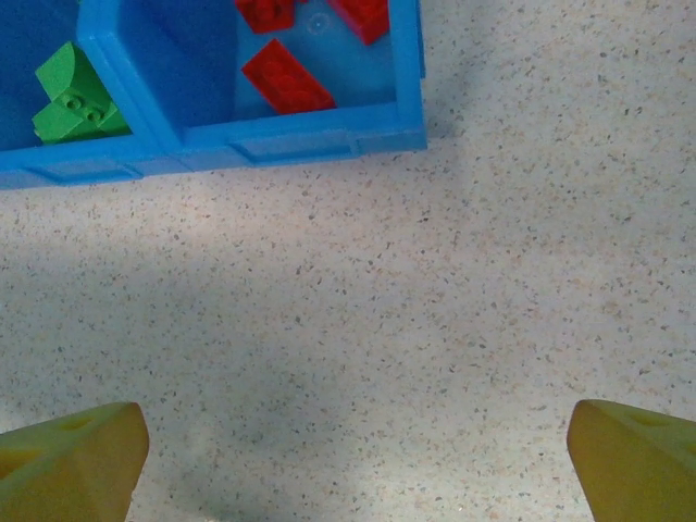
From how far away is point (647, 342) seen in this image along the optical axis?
224mm

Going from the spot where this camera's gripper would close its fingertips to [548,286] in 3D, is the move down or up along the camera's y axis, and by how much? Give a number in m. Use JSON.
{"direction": "up", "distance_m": 0.023}

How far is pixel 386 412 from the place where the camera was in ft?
0.823

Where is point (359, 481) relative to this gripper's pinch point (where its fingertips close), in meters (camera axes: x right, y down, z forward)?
(0.004, 0.092, 0.155)

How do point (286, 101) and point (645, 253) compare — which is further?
point (286, 101)

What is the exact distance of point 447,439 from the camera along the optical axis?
240mm

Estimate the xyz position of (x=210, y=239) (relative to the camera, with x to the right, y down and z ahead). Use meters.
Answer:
(-0.098, -0.018, 0.298)

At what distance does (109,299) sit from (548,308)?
298mm

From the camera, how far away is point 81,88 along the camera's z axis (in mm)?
271

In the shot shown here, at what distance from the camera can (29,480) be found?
0.062 metres

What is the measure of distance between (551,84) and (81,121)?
12.49 inches

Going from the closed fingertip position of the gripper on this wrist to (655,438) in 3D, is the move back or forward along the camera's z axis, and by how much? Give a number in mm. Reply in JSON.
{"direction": "back", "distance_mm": 23}

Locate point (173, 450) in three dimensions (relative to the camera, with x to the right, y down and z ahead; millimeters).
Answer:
(-116, 123, 279)

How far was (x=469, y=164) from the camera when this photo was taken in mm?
263

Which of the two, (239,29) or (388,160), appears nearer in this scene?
(388,160)

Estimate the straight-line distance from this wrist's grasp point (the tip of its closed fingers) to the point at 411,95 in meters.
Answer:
0.165

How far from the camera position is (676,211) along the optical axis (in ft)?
0.757

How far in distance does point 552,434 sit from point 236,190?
24.8 centimetres

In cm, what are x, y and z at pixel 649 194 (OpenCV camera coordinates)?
(16.8, -4.0, 23.6)

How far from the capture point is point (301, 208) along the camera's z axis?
0.285 meters

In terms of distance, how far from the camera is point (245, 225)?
0.294m

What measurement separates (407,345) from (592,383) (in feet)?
0.332

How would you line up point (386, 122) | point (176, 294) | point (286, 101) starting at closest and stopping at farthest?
1. point (386, 122)
2. point (286, 101)
3. point (176, 294)

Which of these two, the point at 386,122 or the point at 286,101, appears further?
the point at 286,101

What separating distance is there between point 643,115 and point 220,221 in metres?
0.272

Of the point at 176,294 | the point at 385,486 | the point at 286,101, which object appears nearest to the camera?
the point at 385,486

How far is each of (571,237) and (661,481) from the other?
0.197 metres
